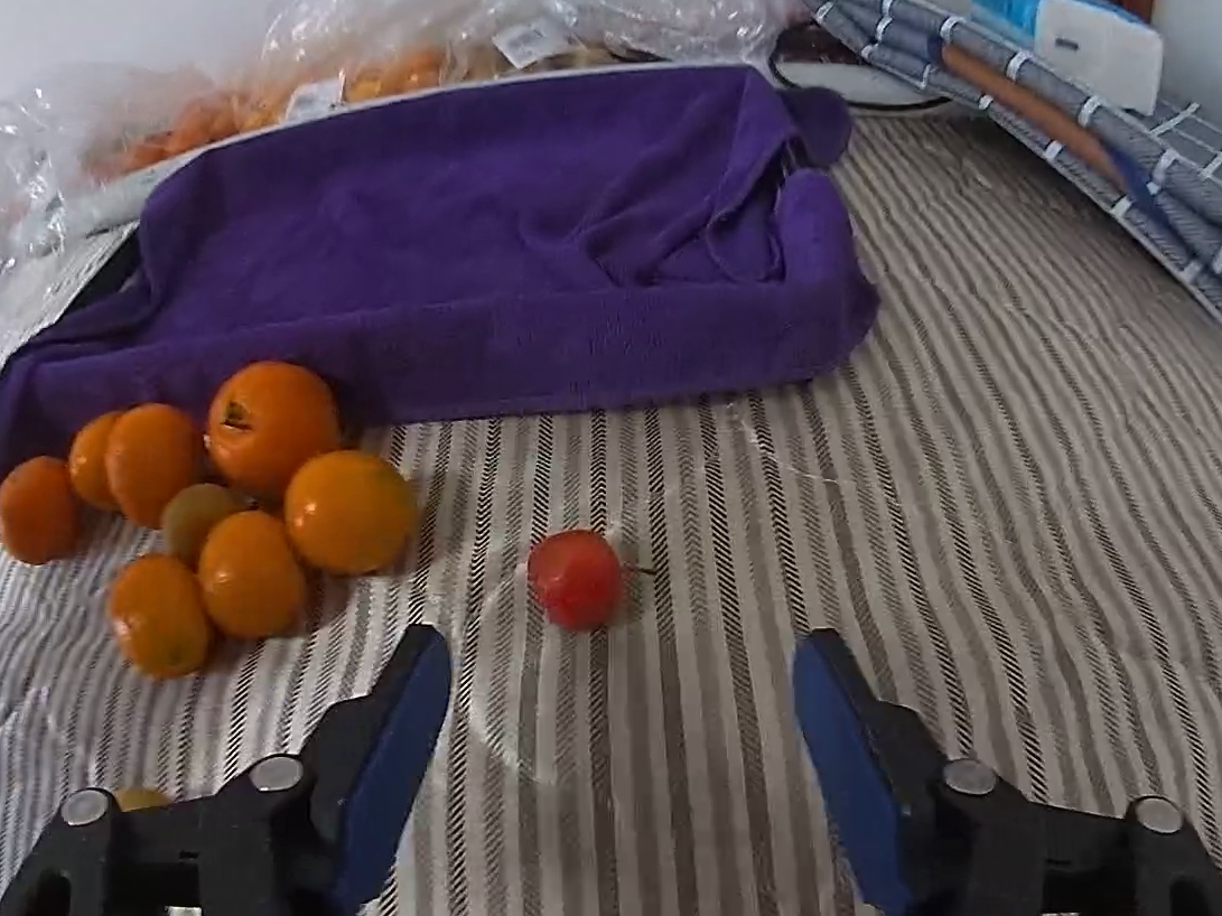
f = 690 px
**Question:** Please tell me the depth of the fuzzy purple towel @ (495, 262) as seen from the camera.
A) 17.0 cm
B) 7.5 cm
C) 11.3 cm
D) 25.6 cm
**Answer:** D) 25.6 cm

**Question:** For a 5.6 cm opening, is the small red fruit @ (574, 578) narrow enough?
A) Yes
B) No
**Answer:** A) Yes

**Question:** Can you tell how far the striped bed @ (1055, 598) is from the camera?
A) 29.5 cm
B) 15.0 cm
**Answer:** B) 15.0 cm

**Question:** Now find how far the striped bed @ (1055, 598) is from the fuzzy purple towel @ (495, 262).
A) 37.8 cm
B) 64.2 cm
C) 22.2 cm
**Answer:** C) 22.2 cm

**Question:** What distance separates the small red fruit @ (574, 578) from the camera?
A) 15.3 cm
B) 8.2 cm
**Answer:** A) 15.3 cm

